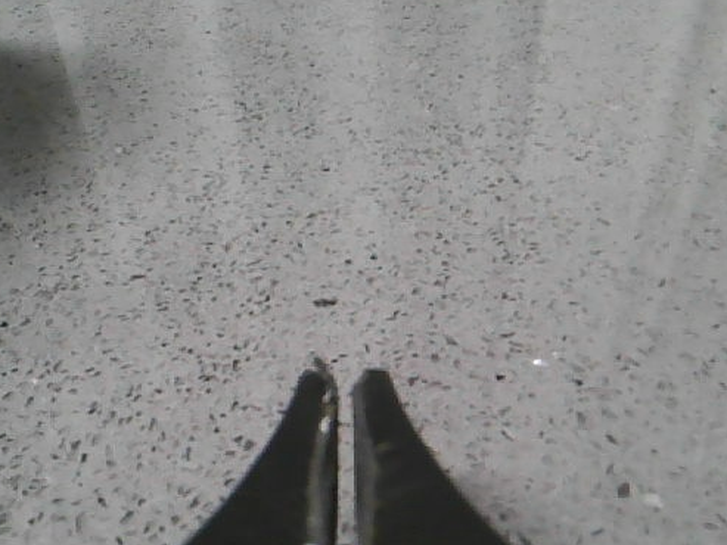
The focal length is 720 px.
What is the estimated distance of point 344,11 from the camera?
0.35 meters

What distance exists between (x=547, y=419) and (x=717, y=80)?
0.618 feet

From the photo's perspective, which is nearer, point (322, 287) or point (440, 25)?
point (322, 287)

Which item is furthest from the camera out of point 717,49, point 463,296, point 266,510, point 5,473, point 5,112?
point 717,49

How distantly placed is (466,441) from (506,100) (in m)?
0.16

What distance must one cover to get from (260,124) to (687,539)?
0.627ft

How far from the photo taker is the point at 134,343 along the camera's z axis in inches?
7.12

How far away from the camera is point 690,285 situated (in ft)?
0.64

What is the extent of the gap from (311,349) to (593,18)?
0.24 meters

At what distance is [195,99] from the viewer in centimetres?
28.4

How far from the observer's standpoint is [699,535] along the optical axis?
14.1 centimetres

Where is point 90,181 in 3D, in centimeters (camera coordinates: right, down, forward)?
(-9.2, -3.0, 23.9)

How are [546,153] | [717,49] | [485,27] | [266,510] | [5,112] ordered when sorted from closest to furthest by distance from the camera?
1. [266,510]
2. [546,153]
3. [5,112]
4. [717,49]
5. [485,27]

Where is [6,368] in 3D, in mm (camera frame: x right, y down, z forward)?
(-87, 23, 175)

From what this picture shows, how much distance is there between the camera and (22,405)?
0.17 meters

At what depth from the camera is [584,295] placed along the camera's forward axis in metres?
0.19

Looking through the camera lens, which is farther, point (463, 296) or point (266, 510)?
point (463, 296)

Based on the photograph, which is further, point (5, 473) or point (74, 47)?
point (74, 47)

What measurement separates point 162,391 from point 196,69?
0.18 meters

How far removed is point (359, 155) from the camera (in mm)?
248

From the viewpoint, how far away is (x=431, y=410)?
164 mm

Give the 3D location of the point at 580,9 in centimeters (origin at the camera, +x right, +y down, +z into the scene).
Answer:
(10.4, -12.6, 34.4)

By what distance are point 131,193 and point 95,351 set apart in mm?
71
